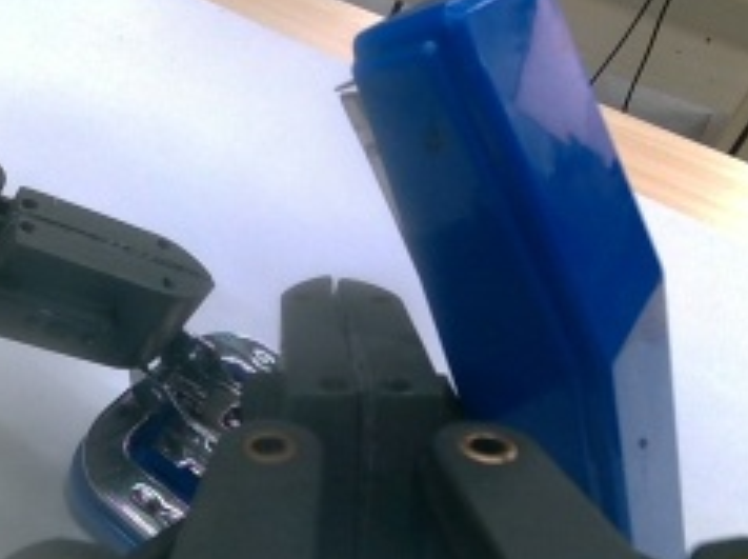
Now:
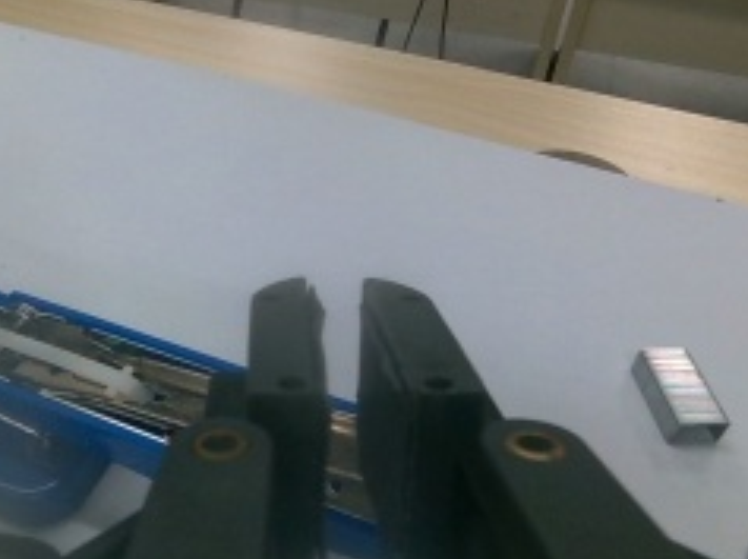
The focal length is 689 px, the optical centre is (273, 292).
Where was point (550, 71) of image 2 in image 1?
[736, 146]
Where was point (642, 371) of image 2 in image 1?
out of view
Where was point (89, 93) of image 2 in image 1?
hidden
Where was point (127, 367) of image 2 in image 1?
out of view
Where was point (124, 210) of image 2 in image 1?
hidden
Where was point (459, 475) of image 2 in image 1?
on the gripper
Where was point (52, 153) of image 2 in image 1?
hidden
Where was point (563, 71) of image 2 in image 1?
out of view
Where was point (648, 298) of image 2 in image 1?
out of view
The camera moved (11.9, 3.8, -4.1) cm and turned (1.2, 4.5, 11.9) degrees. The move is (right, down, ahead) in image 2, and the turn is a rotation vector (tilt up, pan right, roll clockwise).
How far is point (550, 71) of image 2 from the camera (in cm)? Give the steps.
In image 1: (736, 146)
Lens distortion: small
Without the rotation = (736, 146) rotated by (-1.2, -4.5, -11.9) degrees = (624, 85)
Disparity in x = 624 - 550 = 74 px
Pixels from centre = 624 - 273 = 351 px
Depth = (focal length * move right - pixels from centre * move ahead) / disparity = (689 * 11.9 - 351 * (-4.1)) / 74 = (8199.1 - (-1439.1)) / 74 = 9638.2 / 74 = 130.2 cm
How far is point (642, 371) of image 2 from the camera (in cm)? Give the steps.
In image 1: out of view, so can't triangulate
Depth ~ 17.8 cm
